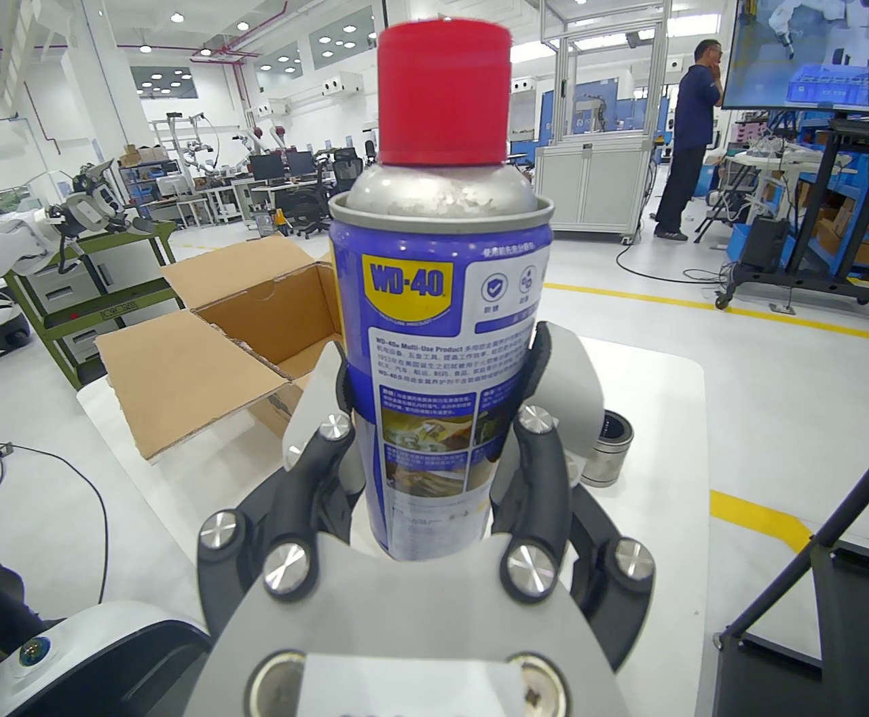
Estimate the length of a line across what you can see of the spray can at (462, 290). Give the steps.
Real size: about 5.6 cm
Opposite edges: (338, 290), (542, 290)
Apparent size = 542 - 338 = 204 px
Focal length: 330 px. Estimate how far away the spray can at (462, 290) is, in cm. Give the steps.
Distance from the camera = focal length * real size / apparent size = 330 * 5.6 / 204 = 9.1 cm
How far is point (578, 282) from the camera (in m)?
2.414
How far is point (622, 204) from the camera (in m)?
2.991
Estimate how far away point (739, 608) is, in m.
0.661
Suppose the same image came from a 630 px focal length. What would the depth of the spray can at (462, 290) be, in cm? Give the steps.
Distance from the camera = focal length * real size / apparent size = 630 * 5.6 / 204 = 17.3 cm
